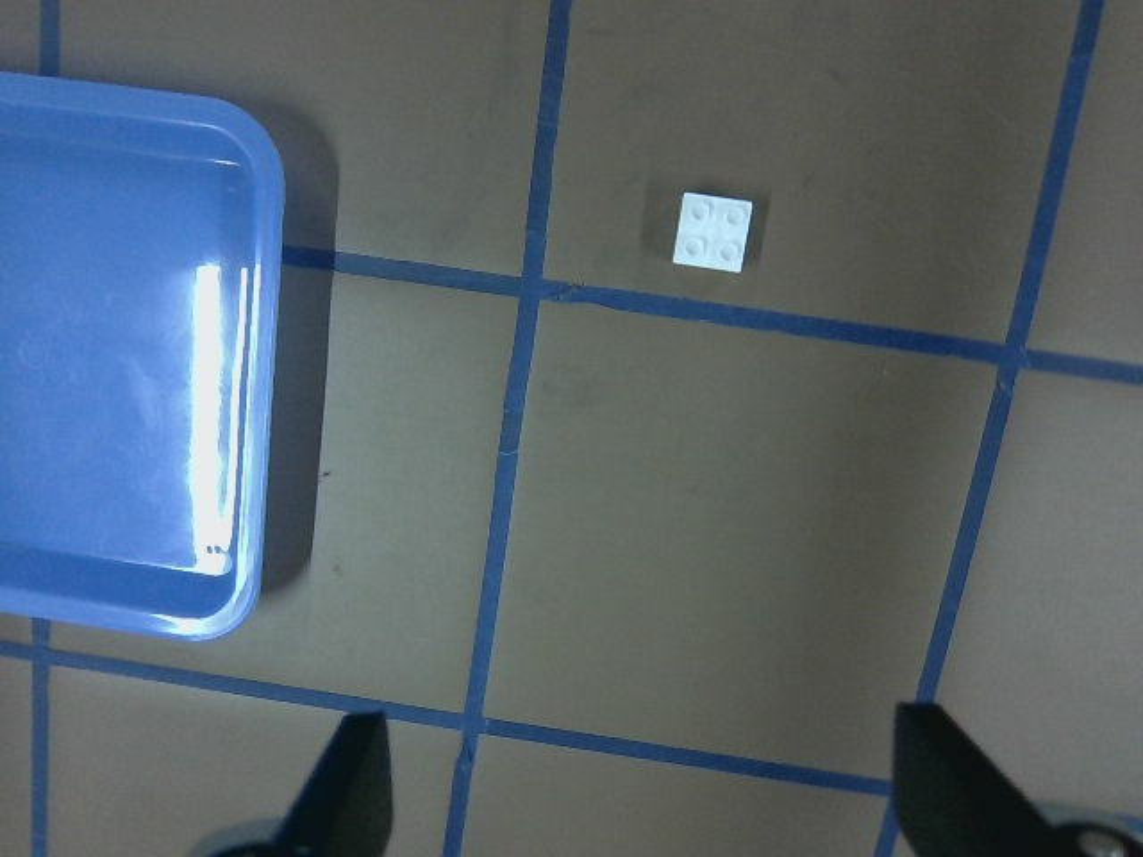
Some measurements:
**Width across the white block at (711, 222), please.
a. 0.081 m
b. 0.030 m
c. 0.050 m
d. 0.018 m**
b.

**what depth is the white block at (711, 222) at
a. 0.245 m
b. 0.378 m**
b.

